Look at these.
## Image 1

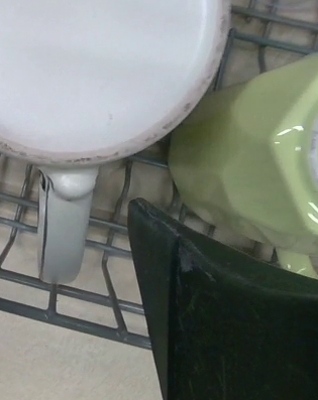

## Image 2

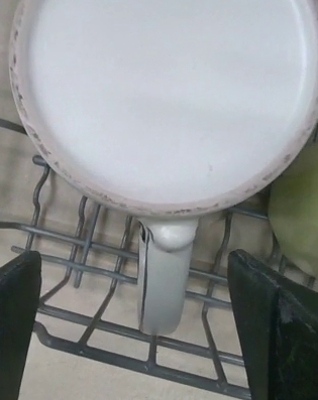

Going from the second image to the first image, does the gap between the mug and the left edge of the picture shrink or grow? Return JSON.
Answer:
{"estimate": "shrink"}
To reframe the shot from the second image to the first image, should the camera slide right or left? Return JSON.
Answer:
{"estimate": "right"}
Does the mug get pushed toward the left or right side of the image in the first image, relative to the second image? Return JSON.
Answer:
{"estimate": "left"}
